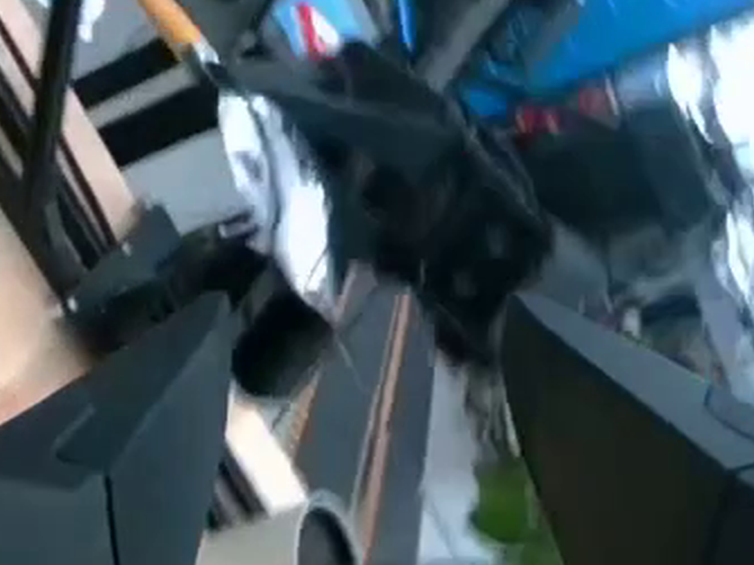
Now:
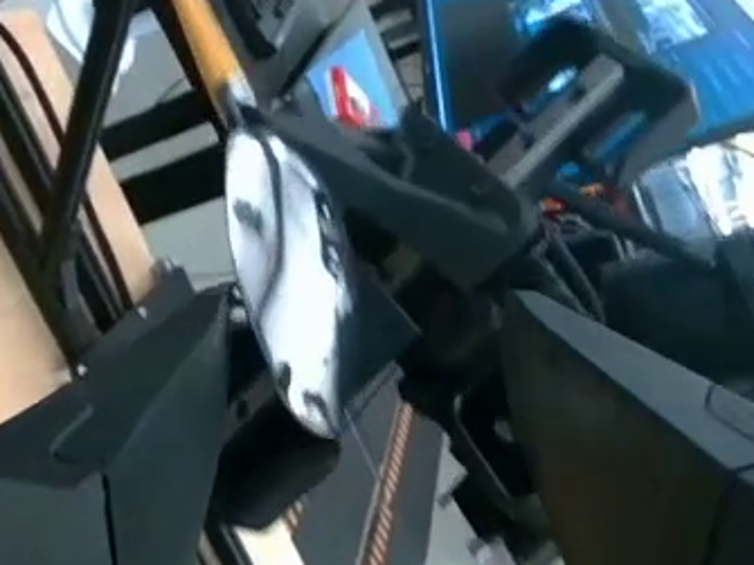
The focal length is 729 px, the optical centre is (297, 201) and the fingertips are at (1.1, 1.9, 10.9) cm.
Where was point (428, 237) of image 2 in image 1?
[375, 142]
